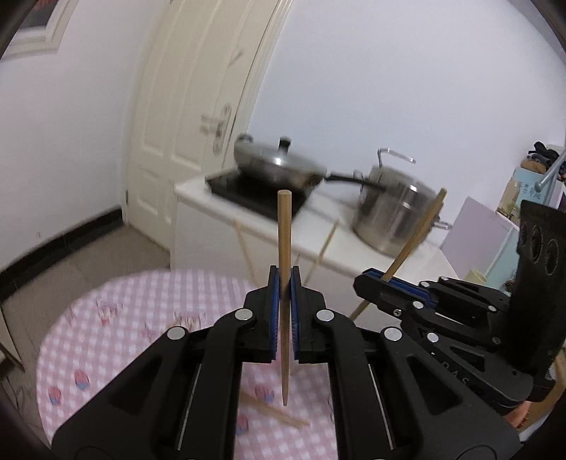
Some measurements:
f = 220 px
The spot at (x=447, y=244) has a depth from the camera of 0.824 m.
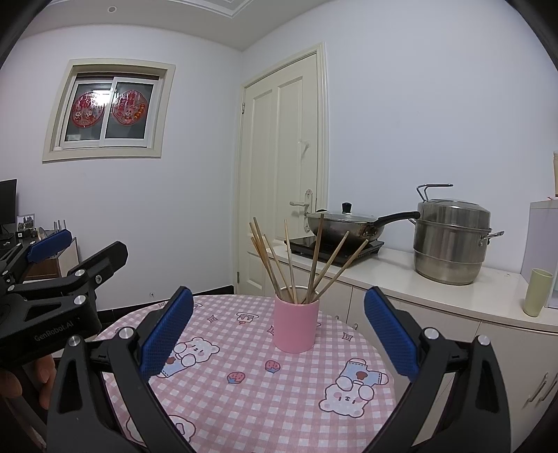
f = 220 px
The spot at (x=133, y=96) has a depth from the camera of 1.222 m.
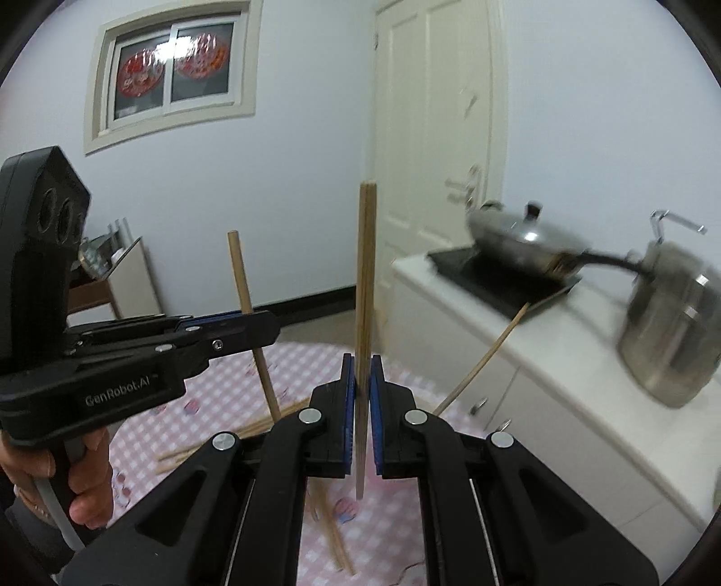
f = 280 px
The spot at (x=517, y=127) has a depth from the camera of 0.691 m.
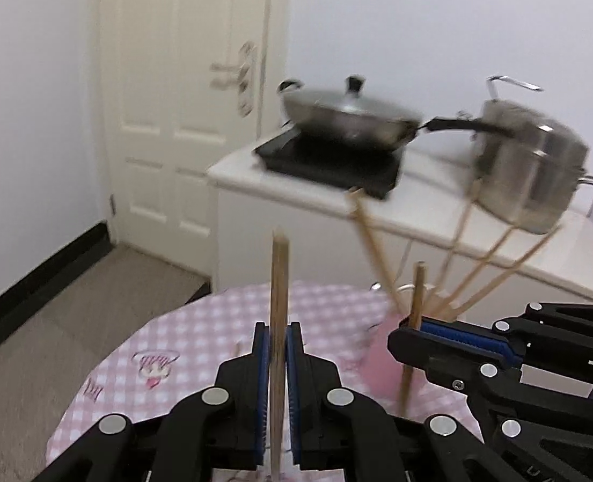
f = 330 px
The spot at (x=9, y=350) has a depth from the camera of 0.938 m.
